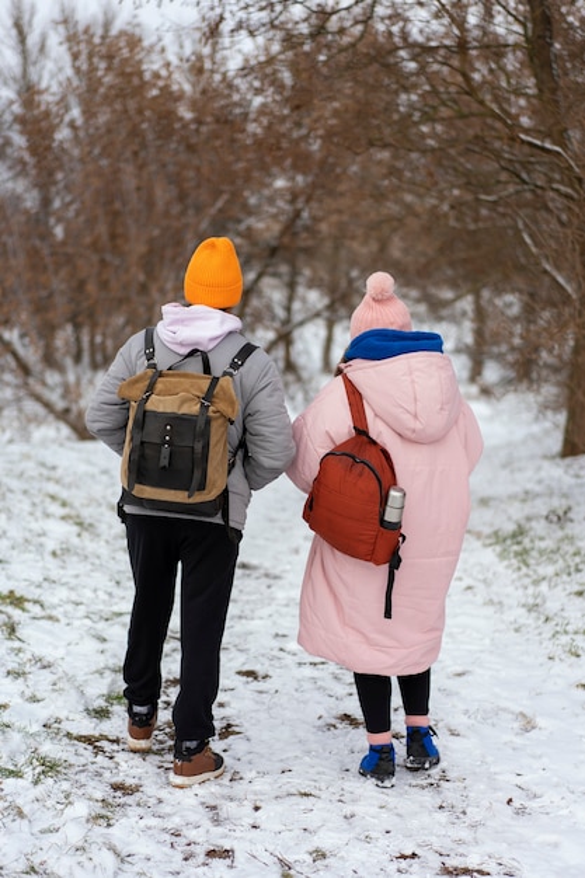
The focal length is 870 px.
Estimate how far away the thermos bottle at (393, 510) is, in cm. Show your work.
Endpoints: (397, 485), (390, 530)
Physical size ~ 17.2 cm
Apparent size = sqrt((397 - 390)**2 + (530 - 485)**2) = 46 px
Depth = focal length * physical size / apparent size = 870 * 17.2 / 46 = 325.3 cm
